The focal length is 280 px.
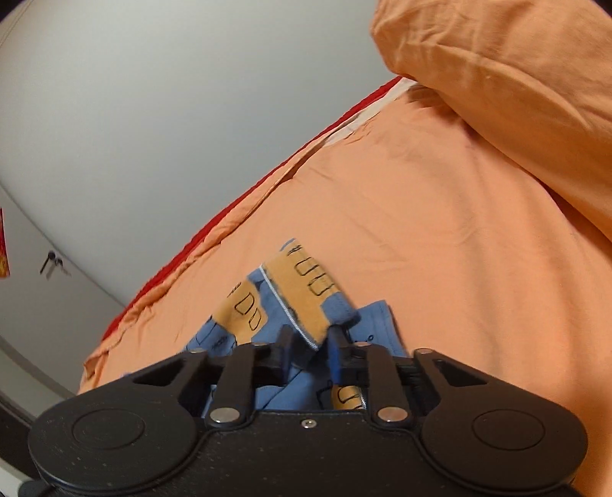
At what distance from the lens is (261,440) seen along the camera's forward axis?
1.93 inches

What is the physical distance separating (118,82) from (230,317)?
4.856 feet

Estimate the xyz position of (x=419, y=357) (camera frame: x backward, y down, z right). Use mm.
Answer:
(-85, 29, 35)

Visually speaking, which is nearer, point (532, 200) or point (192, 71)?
point (532, 200)

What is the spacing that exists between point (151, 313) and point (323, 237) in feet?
1.246

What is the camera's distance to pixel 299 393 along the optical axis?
0.148 meters

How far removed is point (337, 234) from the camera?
248 millimetres

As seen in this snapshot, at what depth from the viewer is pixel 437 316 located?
0.141m

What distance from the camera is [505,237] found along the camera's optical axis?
131mm

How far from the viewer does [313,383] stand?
0.147 m

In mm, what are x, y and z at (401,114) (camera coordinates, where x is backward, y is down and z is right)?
(-334, -206, 122)

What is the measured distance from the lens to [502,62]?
0.294ft

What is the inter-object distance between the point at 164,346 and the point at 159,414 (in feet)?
1.082

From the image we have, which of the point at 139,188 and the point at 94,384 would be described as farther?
the point at 139,188

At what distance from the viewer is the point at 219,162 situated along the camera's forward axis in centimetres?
126.3

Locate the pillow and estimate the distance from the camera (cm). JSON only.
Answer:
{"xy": [516, 76], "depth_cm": 8.6}

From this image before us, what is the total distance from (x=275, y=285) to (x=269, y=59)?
4.269ft

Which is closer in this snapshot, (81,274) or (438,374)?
(438,374)
